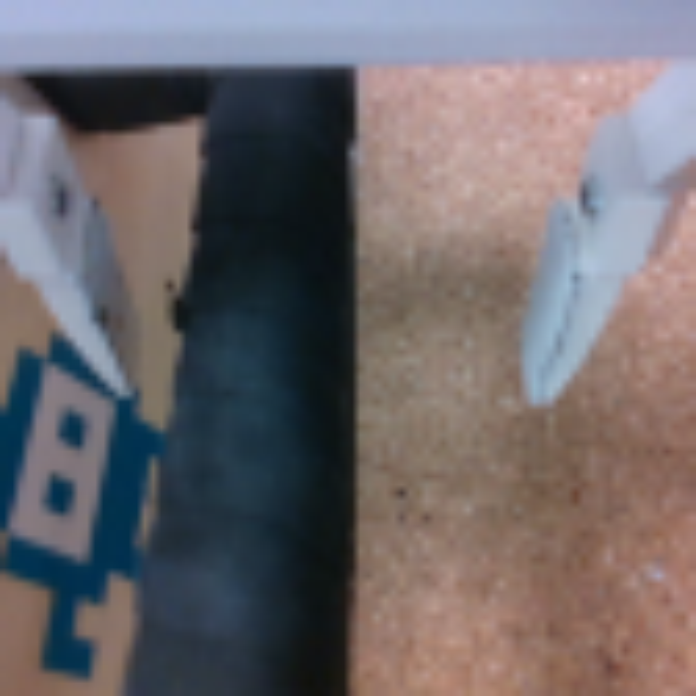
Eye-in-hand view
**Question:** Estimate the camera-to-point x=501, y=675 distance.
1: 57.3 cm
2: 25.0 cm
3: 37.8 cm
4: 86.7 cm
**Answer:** 2

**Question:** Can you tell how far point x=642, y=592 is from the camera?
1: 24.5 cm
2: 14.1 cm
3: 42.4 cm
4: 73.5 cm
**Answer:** 1

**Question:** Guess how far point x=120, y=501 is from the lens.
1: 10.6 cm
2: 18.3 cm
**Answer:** 2

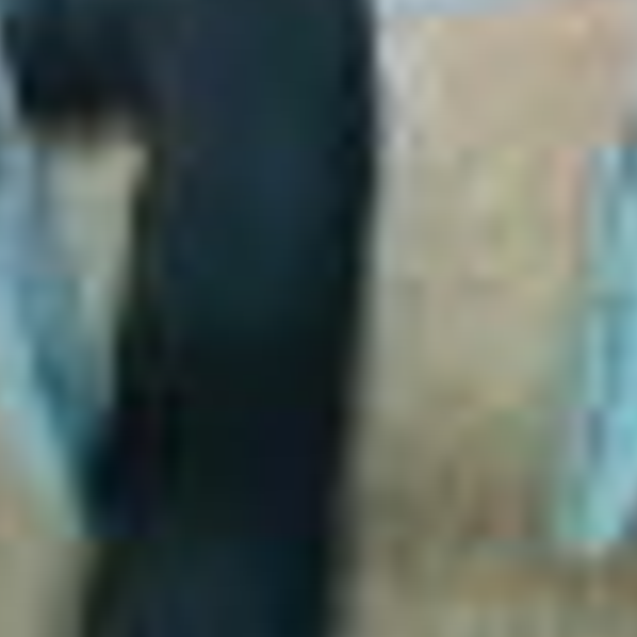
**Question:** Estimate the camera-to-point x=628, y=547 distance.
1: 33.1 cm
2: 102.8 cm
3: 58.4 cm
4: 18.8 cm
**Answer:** 1

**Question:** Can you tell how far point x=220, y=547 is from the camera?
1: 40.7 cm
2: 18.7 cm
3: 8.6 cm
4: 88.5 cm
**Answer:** 2

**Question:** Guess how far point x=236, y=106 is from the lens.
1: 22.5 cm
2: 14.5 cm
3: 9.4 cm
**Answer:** 1

